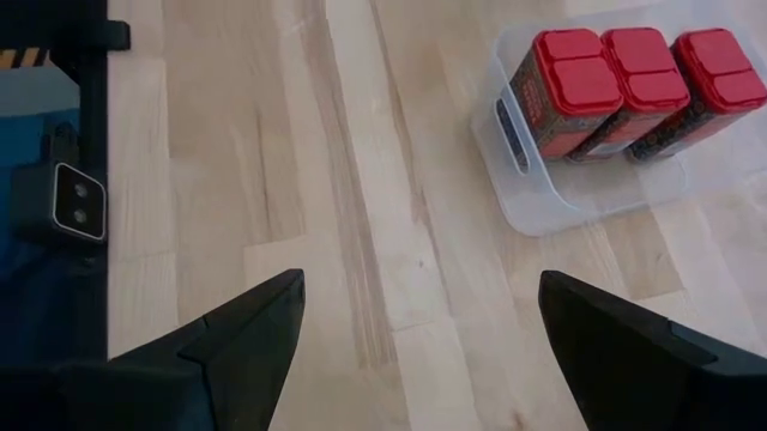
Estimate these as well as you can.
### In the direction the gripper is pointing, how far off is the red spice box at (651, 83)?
0.169 meters forward.

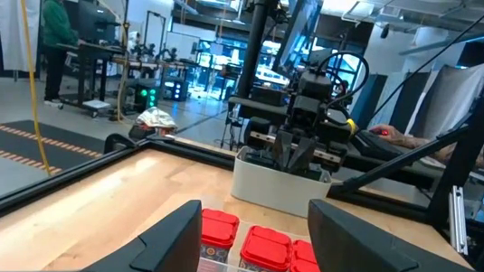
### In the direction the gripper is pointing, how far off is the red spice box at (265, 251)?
0.144 meters forward.

